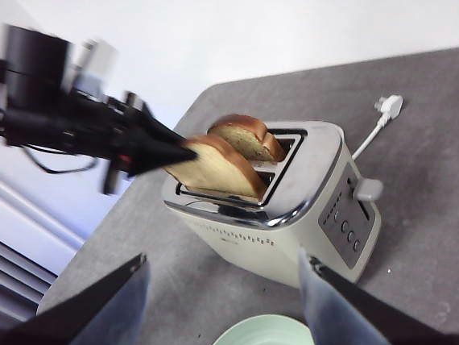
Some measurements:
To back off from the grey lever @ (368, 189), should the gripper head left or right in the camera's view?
left
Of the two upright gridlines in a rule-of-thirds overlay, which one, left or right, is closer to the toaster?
right
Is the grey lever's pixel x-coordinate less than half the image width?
no
